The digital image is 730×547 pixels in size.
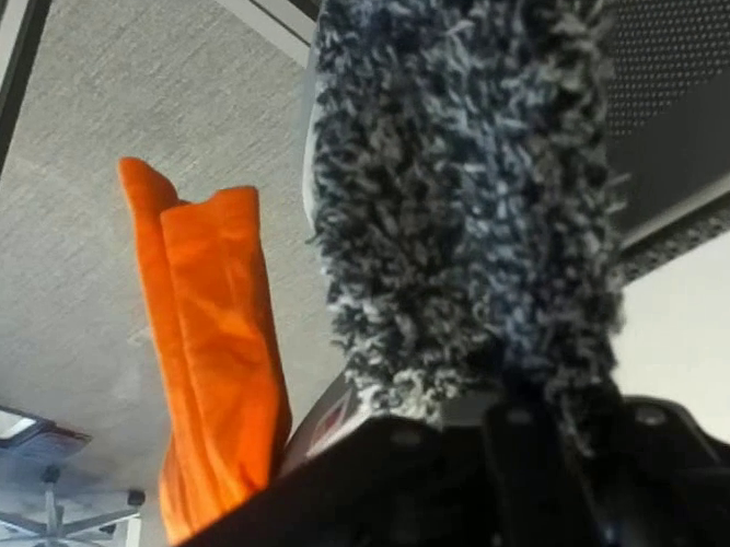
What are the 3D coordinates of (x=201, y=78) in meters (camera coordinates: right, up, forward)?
(-0.317, 0.381, 1.578)

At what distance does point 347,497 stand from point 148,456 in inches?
123.69

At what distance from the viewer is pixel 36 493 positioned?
10.995 ft

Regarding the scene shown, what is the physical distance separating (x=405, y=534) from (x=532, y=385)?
0.035 m

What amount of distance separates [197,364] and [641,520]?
184 mm

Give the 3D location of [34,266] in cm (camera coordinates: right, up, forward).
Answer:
(-84.0, 1.8, 207.9)

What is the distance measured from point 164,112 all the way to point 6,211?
531 millimetres

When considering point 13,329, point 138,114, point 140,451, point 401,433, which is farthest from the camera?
point 140,451

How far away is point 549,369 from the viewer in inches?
5.33

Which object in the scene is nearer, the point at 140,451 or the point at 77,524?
the point at 140,451

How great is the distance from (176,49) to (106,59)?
0.140 metres

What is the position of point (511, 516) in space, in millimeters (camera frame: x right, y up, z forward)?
(17, -29, 95)

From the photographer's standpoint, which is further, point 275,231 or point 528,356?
point 275,231

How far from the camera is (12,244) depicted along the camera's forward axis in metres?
2.003

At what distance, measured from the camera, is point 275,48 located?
4.971ft

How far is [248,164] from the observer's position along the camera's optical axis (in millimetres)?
1772

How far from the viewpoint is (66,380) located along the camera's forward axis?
8.409 feet

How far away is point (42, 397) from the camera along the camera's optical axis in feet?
8.727

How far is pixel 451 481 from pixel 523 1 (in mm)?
75

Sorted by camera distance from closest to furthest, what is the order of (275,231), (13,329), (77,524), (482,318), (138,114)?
(482,318), (138,114), (275,231), (13,329), (77,524)

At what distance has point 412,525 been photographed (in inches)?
4.70

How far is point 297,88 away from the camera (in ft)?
5.226

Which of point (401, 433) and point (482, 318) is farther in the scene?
point (482, 318)
